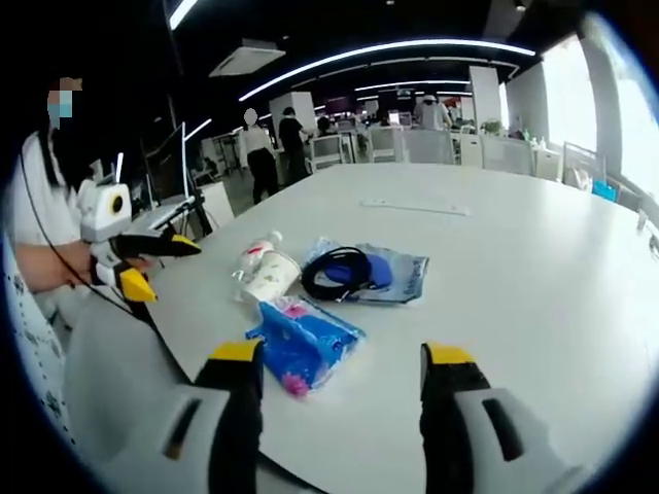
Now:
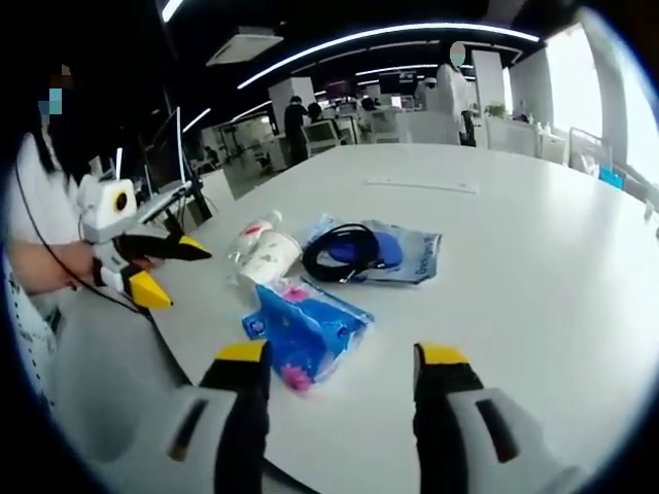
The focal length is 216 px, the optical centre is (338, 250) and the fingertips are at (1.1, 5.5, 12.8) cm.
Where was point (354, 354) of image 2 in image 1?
[347, 365]
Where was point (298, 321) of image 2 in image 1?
[297, 335]
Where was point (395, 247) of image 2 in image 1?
[386, 269]
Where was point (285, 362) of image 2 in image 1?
[286, 371]
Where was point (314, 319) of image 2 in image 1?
[312, 333]
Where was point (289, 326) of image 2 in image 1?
[289, 340]
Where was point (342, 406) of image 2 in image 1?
[338, 411]
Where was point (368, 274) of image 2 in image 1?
[360, 294]
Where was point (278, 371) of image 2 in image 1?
[278, 377]
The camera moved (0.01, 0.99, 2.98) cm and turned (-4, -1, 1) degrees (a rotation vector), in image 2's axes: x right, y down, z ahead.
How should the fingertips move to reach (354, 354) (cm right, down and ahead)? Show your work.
Match in image 1: (347, 365)
Lens distortion: small
Without the rotation = (347, 365) rotated by (4, 1, -1) degrees = (352, 346)
Disparity in y = 346 - 354 = -8 px, too small to triangulate
Estimated depth ≈ 19.8 cm
Right of the camera ≈ 1.6 cm
Down from the camera ≈ 10.5 cm
Offset = (right, down, depth) - fingertips = (1.6, 10.5, 19.8) - (1.1, 5.5, 12.8) = (0.5, 5.0, 7.0) cm
Would closing now pinch that exact spot? no
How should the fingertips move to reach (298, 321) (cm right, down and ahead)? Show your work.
Match in image 1: (297, 335)
Lens distortion: small
Without the rotation = (297, 335) rotated by (4, 1, -1) degrees = (303, 318)
Disparity in x = 303 - 298 = 5 px, too small to triangulate
Estimated depth ≈ 21.3 cm
Right of the camera ≈ -4.2 cm
Down from the camera ≈ 7.4 cm
Offset = (right, down, depth) - fingertips = (-4.2, 7.4, 21.3) - (1.1, 5.5, 12.8) = (-5.3, 1.9, 8.5) cm
Would closing now pinch that exact spot? no
